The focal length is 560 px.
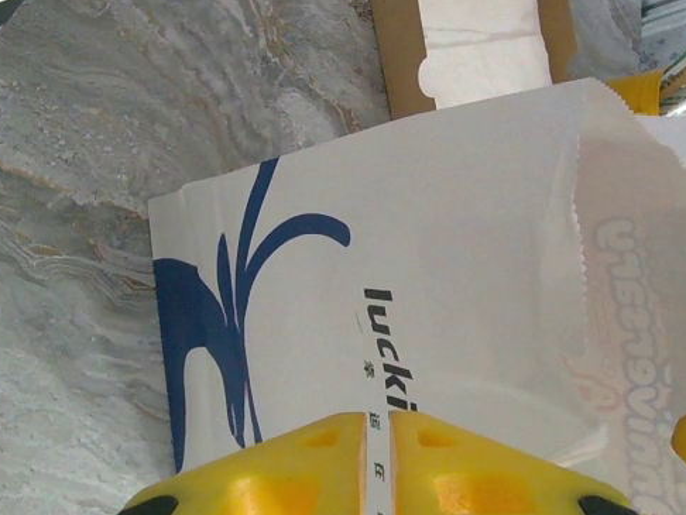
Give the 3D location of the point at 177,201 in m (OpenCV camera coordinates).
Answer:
(-0.091, -0.031, 0.308)

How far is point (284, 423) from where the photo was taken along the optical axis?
23.2 cm

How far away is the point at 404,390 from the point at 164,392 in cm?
23.8

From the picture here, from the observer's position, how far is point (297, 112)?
412mm

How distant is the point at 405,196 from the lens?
153 mm

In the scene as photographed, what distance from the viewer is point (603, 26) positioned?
0.677 metres

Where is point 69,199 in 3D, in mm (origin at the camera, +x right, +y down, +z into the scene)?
(-157, -33, 323)

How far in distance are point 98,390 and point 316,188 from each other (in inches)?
8.66

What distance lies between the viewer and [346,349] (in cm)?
18.6

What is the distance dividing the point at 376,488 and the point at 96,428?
0.216 meters

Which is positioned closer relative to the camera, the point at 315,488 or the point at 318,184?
the point at 315,488

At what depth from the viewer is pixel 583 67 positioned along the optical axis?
64.6 centimetres

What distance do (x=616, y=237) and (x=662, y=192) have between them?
0.97 inches

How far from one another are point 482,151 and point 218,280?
0.174 m

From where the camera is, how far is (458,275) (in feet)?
0.454

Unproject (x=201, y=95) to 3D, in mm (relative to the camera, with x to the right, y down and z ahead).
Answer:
(-94, -108, 368)

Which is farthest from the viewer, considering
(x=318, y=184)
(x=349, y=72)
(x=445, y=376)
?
(x=349, y=72)

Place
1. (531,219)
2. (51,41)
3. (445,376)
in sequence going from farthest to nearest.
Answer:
(51,41) → (445,376) → (531,219)

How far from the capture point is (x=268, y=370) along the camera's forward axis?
23.8cm

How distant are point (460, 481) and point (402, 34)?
1.350ft

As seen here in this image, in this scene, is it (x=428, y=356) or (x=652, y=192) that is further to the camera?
(x=652, y=192)

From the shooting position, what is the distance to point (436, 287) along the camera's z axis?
0.145 meters

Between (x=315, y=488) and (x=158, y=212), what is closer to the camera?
(x=315, y=488)
